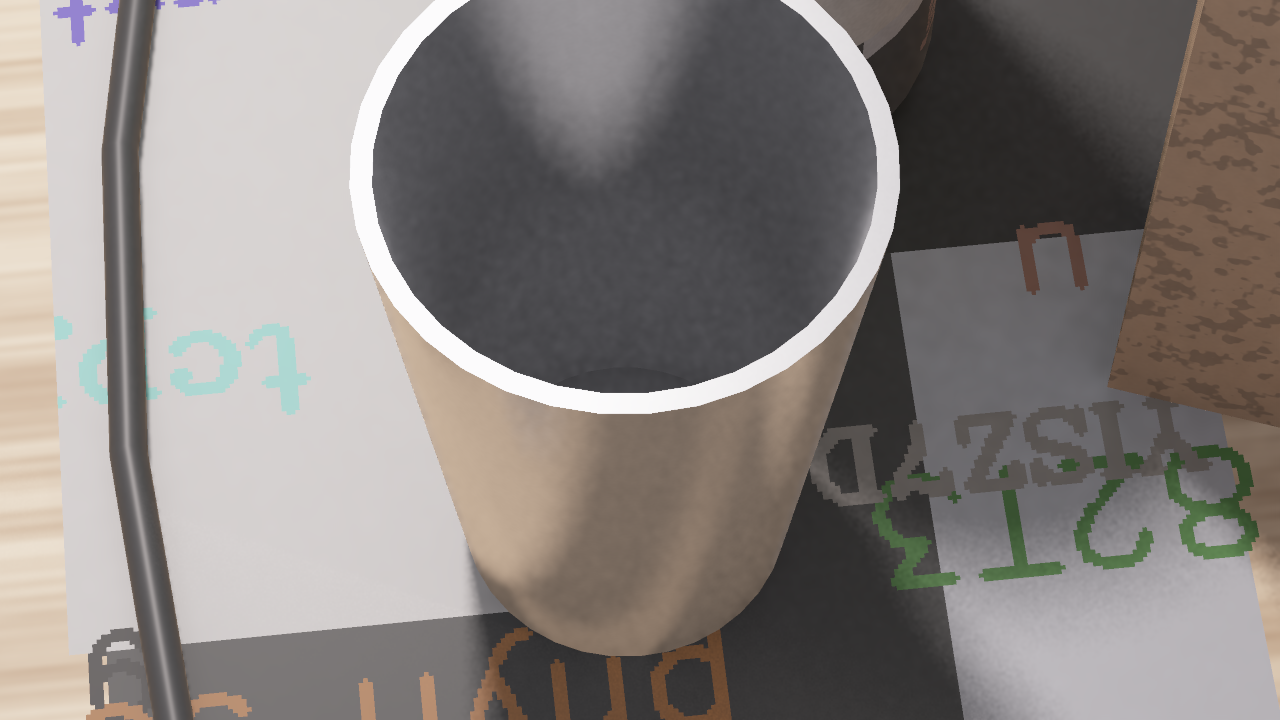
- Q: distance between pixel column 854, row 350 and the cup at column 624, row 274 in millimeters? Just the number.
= 49
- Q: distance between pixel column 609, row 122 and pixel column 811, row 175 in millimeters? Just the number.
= 34
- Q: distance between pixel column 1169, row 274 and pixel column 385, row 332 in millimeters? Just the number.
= 130
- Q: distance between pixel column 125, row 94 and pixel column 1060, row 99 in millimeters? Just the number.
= 157
